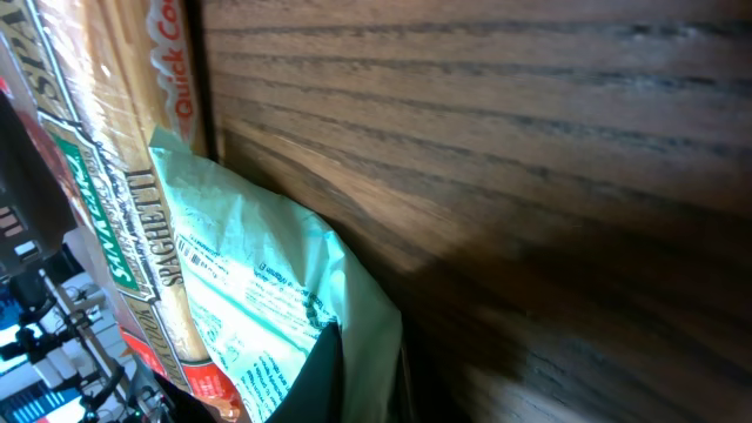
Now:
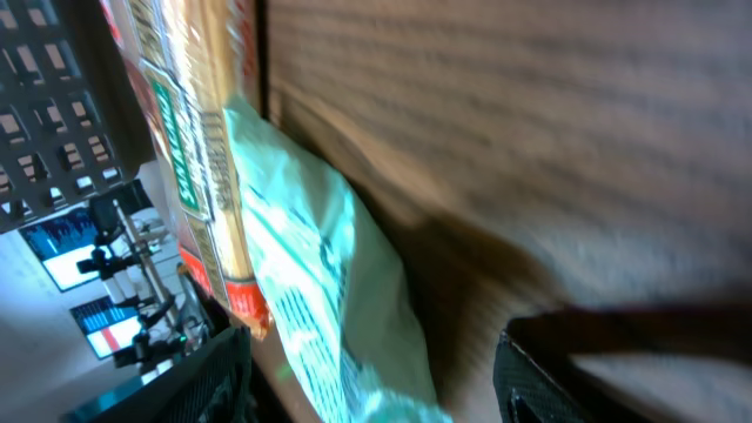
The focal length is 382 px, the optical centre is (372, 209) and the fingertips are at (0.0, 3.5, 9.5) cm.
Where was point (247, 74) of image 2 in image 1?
[184, 116]
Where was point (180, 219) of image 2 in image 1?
[116, 299]
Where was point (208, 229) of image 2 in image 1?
[153, 309]
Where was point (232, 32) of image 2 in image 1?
[157, 66]
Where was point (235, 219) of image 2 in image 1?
[184, 291]
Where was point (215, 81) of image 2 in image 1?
[141, 128]
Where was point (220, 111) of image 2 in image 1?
[149, 160]
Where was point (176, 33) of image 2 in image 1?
[80, 74]
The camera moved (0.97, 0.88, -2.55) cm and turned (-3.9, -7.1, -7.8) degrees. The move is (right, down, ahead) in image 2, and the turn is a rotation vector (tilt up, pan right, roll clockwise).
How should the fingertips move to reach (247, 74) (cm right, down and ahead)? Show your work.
Same point in image 1: (184, 116)
Lens distortion: small
With the camera's turn undone = (184, 116) rotated by (3.9, 7.1, 7.8) degrees = (252, 72)
Shift in x = 252 - 247 = 5 px, too small to triangulate
Depth ≈ 13.4 cm
Right of the camera = (x - centre x) · depth / focal length = (247 - 372) · 13.4 / 382 = -4.4 cm
Down from the camera = (y - centre y) · depth / focal length = (74 - 209) · 13.4 / 382 = -4.7 cm
Offset = (right, down, depth) - fingertips = (-4.4, -4.7, 13.4) - (0.0, 3.5, 9.5) = (-4.4, -8.2, 3.9) cm
Would closing now pinch that exact spot? no
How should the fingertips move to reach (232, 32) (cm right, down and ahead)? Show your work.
Same point in image 1: (157, 66)
Lens distortion: small
With the camera's turn undone = (157, 66) rotated by (3.9, 7.1, 7.8) degrees = (232, 20)
Shift in y = 20 - 32 = -12 px
Pixels from centre = 20 - 209 = -189 px
Depth = (focal length · move down - pixels from centre · move ahead) / shift = (382 · 0.88 - (-189) · (-2.55)) / (-12) = (336.16 - 481.95) / (-12) = -145.79 / (-12) = 12.1 cm
Right of the camera = (x - centre x) · depth / focal length = (232 - 372) · 12.1 / 382 = -4.4 cm
Down from the camera = (y - centre y) · depth / focal length = (32 - 209) · 12.1 / 382 = -5.6 cm
Offset = (right, down, depth) - fingertips = (-4.4, -5.6, 12.1) - (0.0, 3.5, 9.5) = (-4.4, -9.1, 2.6) cm
Would closing now pinch that exact spot? no
